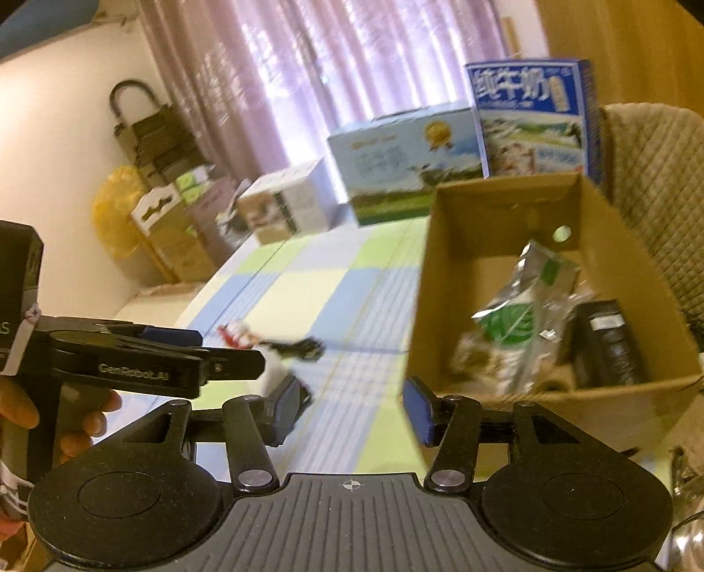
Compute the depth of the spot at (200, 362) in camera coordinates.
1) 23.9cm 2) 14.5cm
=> 2)
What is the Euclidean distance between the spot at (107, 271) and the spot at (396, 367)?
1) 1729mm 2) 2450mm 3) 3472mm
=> 1)
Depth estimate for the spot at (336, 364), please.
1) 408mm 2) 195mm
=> 1)
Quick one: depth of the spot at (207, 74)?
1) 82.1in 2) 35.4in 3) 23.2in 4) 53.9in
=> 4)
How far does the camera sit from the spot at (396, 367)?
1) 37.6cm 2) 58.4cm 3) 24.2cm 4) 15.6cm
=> 1)
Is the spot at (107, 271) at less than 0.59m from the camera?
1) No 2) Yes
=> 1)
